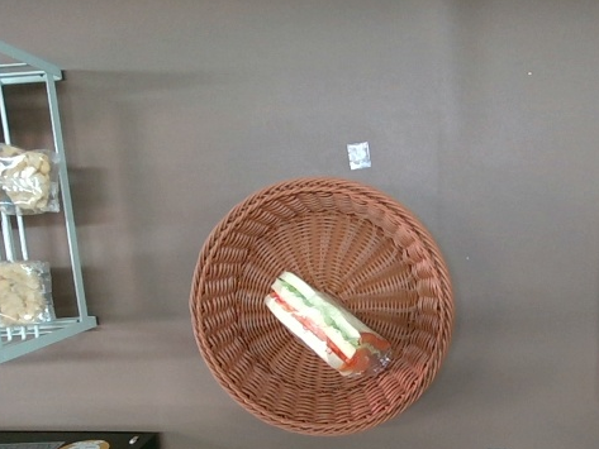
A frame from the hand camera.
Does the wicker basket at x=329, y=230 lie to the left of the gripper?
Yes.
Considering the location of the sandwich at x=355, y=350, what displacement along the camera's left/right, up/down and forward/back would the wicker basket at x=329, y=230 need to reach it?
3.4 cm right; 12.8 cm down; 9.8 cm back.
